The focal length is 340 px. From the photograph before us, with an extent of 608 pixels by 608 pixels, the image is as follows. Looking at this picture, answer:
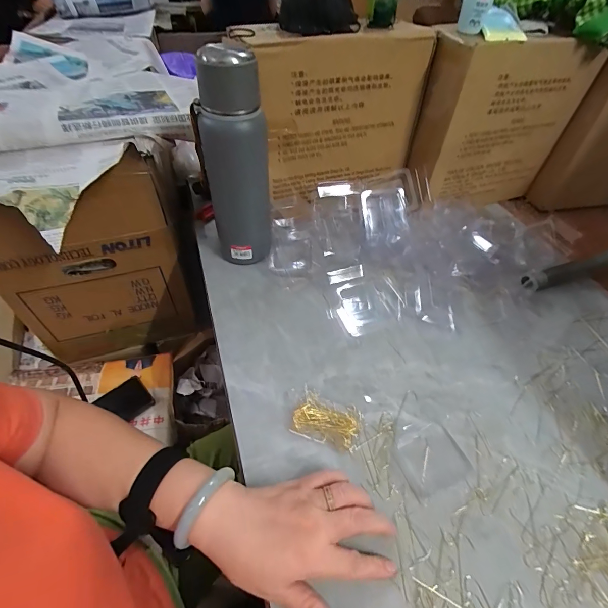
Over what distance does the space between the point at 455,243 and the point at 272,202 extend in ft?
1.03

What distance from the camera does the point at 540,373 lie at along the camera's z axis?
435 mm

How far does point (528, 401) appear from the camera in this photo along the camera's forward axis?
1.343 ft

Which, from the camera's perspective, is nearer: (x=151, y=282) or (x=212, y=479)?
(x=212, y=479)

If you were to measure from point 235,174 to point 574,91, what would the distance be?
0.58m

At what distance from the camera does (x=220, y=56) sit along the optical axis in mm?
353

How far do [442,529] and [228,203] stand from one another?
0.48m

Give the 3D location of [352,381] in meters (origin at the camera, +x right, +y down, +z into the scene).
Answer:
(0.059, 0.094, 0.417)

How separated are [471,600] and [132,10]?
1.69 m

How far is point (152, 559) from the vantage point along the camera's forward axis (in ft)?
1.31

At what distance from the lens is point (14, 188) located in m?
0.42

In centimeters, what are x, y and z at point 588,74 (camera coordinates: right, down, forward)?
(46.4, -37.3, 55.4)

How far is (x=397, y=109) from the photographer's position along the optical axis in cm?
54.5

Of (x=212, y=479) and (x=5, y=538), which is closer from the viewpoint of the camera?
(x=5, y=538)

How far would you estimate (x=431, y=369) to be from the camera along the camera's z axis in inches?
17.06

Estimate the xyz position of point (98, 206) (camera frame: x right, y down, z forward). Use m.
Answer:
(-0.341, -0.162, 0.564)

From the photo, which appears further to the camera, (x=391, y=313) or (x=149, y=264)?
(x=149, y=264)

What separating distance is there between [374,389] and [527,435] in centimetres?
17.4

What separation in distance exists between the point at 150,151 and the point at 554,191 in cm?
76.5

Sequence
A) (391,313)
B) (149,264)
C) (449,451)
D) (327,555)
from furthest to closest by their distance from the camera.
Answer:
(149,264) → (391,313) → (449,451) → (327,555)

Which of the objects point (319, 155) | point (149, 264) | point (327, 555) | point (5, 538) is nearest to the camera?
point (5, 538)

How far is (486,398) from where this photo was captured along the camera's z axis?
40.9 centimetres

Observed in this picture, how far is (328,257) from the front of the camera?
1.777 feet
